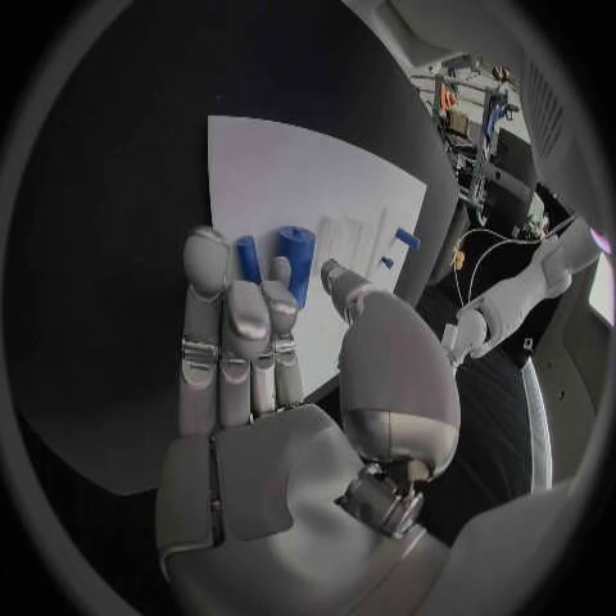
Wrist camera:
Operator: What's the distance from my viewpoint to the cylinders at pixel [295, 257]? [meters] A rough figure will do. Reply in plain English.
Robot: Estimated at 0.14 metres.
Operator: Looking at this photo, what's the depth of point [229, 220]? [meters] A rough figure will do. Reply in plain English.
Robot: It's roughly 0.12 metres from the lens.
Operator: Identify whichever of point [416, 143] and point [195, 194] lies farther from the camera. Reply in plain English.
Robot: Point [416, 143] sits farther back.
